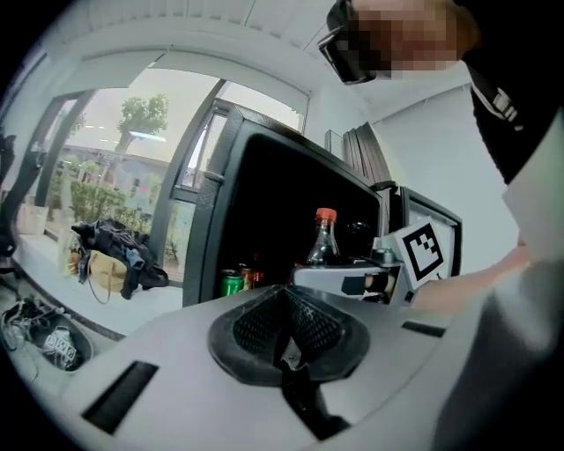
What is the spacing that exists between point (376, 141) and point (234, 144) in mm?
910

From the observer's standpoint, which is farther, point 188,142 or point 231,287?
point 188,142

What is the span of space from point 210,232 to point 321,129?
119.3cm

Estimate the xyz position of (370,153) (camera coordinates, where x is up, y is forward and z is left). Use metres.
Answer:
(0.433, 0.678, -0.543)

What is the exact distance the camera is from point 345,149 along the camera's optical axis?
35.31 inches

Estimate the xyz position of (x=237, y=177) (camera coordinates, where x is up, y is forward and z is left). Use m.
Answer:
(0.055, 0.149, 0.053)

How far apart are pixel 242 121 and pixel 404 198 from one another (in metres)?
0.343

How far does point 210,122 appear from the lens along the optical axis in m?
0.890

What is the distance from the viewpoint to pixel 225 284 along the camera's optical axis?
24.8cm

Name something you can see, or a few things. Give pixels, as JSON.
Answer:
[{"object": "fridge", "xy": [265, 203]}]

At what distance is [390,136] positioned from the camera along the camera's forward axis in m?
1.249

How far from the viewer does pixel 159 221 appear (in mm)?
688

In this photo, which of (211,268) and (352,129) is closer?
(211,268)

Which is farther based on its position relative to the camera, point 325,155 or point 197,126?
point 197,126

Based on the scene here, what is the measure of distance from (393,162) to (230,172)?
3.365 feet

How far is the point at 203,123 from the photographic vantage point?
0.791 metres

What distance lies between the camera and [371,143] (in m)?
0.675

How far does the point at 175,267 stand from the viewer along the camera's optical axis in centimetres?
77.4
